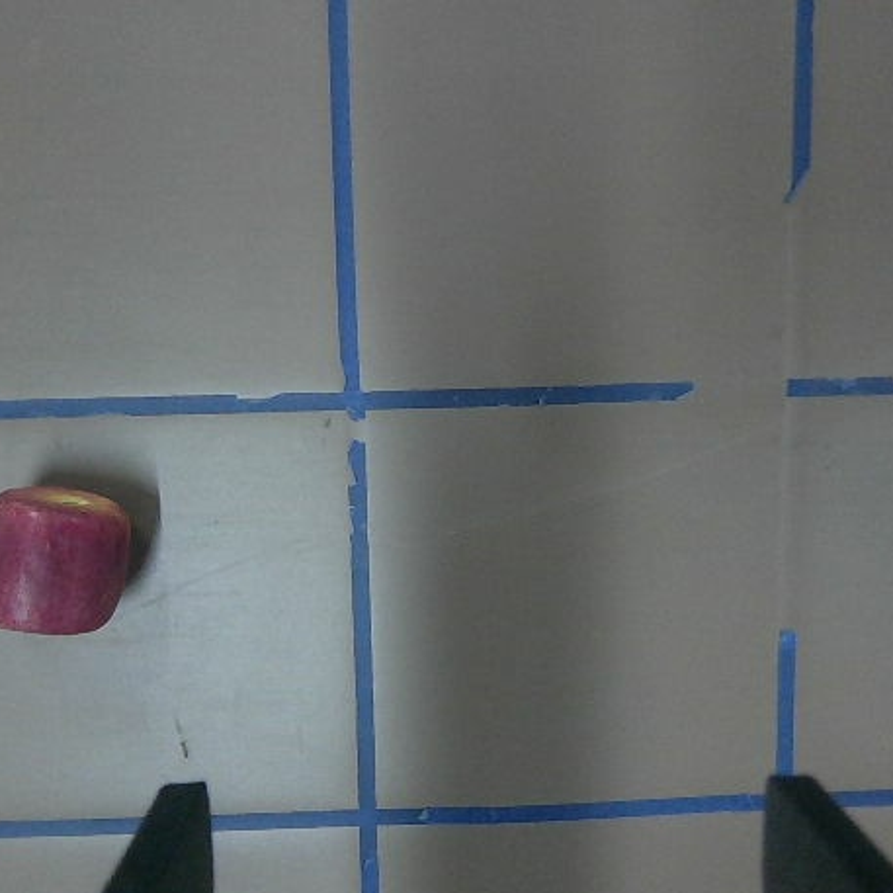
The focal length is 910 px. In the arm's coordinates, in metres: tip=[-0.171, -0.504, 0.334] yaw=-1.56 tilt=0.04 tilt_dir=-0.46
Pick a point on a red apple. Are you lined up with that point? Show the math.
Red apple: pixel (49, 563)
Spot straight below the gripper: (427, 531)
Gap right in the picture ≈ -0.184 m
Gap up in the picture ≈ -0.004 m
Picture right, in the arm's axes = (cos(yaw), sin(yaw)) = (cos(-1.56), sin(-1.56)) = (0.011, -1.000)
Picture up, in the arm's axes = (-sin(yaw), cos(yaw)) = (1.000, 0.011)
Move = gap right × picture right + gap up × picture up = -0.184 × (0.011, -1.000) + (-0.004) × (1.000, 0.011) = (-0.006, 0.184) m
New position = tip + move = (-0.171, -0.504) + (-0.006, 0.184) = (-0.177, -0.320) m
Length of the move = √((-0.006)² + 0.184²) = 0.184 m
Lined up (within 0.02 m)? 0.184 ≥ 0.02, so no
